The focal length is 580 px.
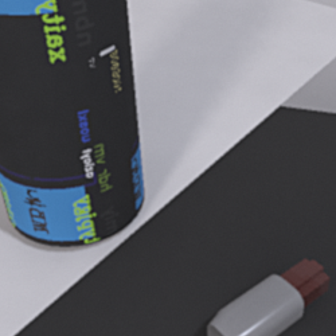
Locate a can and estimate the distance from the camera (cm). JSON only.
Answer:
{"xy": [50, 78], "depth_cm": 17.7}

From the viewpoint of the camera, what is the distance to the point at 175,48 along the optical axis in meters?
0.353

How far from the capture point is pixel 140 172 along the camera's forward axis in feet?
0.741

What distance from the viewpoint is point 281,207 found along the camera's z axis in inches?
9.31

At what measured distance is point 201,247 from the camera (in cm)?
22.1

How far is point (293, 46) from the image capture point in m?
0.352

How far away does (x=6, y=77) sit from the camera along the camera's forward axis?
177mm

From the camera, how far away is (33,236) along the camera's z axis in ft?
0.723

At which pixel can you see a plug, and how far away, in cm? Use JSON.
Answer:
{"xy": [267, 310], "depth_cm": 17.9}

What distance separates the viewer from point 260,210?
0.236 metres
